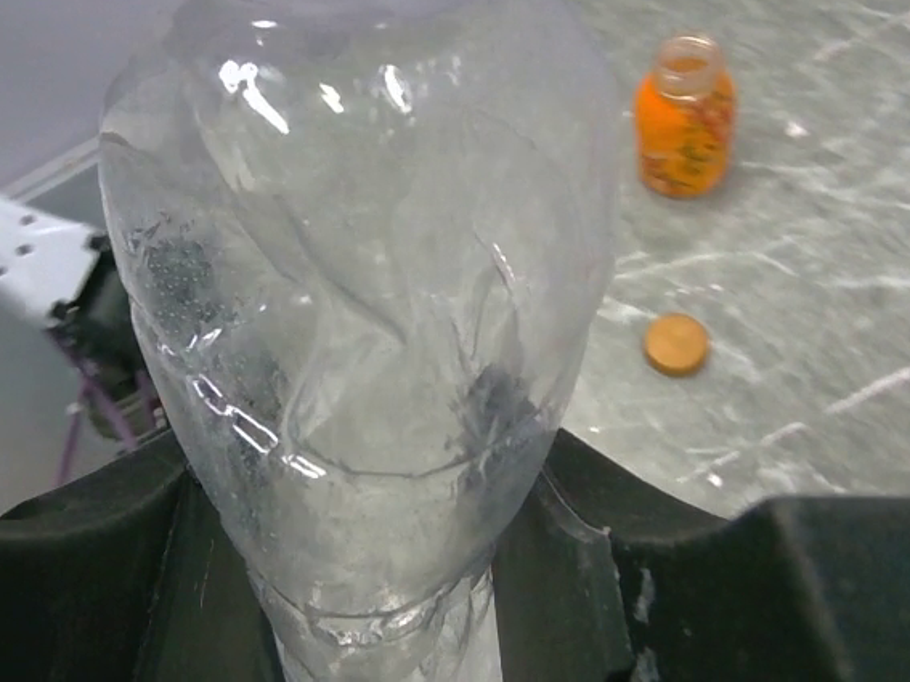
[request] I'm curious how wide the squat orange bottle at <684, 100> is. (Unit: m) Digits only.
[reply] 0.06
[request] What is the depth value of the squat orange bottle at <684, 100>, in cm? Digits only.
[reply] 42
